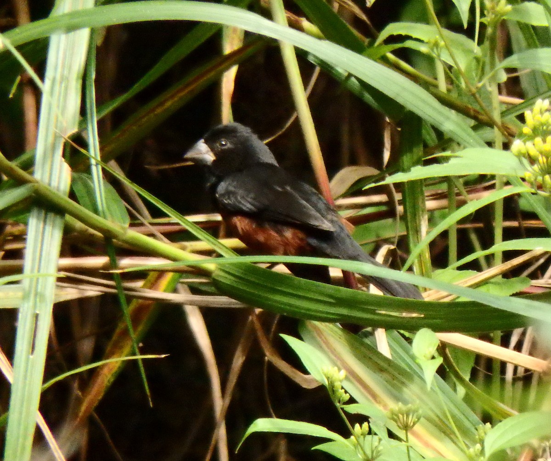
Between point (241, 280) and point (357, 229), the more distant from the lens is point (357, 229).
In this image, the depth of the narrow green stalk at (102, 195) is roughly 377mm.
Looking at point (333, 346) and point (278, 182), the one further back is point (278, 182).
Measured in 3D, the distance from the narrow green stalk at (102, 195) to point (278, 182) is 182mm.
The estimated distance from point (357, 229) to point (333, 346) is 149mm.
